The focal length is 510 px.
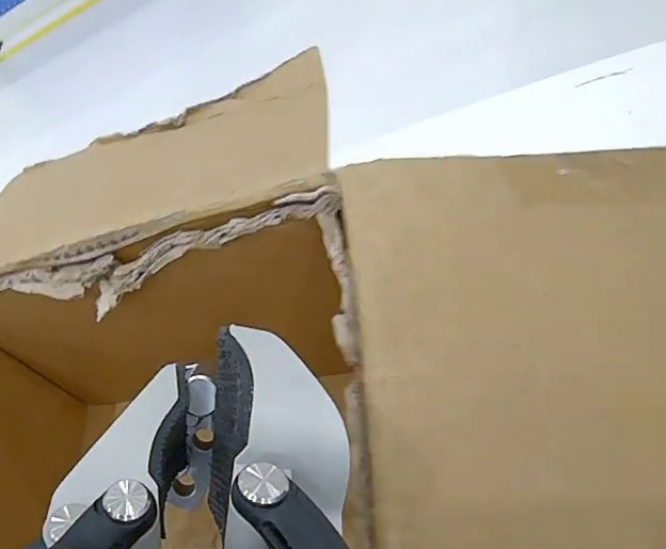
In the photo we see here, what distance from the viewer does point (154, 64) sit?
6.188 ft

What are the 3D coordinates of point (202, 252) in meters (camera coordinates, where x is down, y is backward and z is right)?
(-0.010, -0.227, -0.061)

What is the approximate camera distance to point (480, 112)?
43.5 centimetres

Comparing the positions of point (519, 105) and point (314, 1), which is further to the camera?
point (314, 1)

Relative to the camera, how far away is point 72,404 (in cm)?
33.1

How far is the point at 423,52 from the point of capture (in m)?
1.467

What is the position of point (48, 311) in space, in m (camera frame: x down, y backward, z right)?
(0.019, -0.250, -0.155)

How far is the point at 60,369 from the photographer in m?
0.300

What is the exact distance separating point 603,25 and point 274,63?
0.841 m

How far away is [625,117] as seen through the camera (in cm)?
39.5

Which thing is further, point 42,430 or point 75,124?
point 75,124

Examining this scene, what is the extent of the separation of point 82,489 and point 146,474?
1.1cm

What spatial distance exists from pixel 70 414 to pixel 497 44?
1.370 metres

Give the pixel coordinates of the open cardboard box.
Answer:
(571, 447)

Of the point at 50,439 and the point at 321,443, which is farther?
the point at 50,439

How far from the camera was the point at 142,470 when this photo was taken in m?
0.081

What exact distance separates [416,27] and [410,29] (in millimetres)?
17

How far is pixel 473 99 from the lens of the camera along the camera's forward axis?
132.3 centimetres
